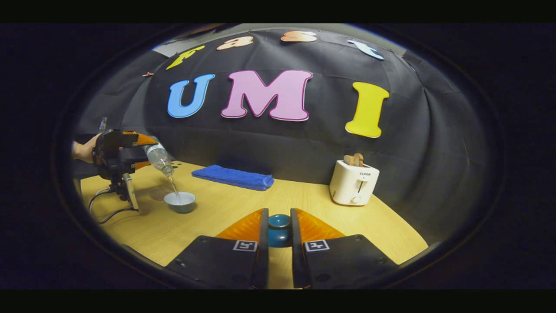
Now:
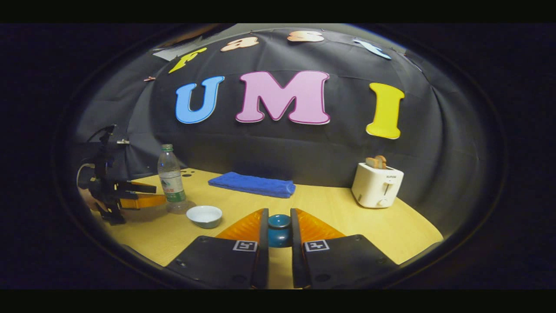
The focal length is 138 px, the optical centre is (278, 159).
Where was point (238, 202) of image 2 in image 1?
[216, 192]
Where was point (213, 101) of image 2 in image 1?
[202, 98]
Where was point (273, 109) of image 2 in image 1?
[255, 106]
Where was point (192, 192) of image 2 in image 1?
[175, 182]
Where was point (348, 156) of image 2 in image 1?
[326, 153]
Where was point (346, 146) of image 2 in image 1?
[324, 143]
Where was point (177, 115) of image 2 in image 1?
[168, 109]
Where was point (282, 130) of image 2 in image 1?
[263, 126]
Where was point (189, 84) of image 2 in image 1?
[182, 81]
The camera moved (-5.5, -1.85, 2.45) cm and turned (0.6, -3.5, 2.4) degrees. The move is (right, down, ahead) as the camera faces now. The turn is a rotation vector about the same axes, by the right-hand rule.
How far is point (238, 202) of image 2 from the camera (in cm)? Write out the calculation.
Same point in image 1: (216, 192)
Lens distortion: too large to triangulate
Estimated depth ≈ 42.9 cm
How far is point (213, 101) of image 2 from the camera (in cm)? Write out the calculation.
Same point in image 1: (202, 98)
Lens distortion: too large to triangulate
Estimated depth ≈ 59.2 cm
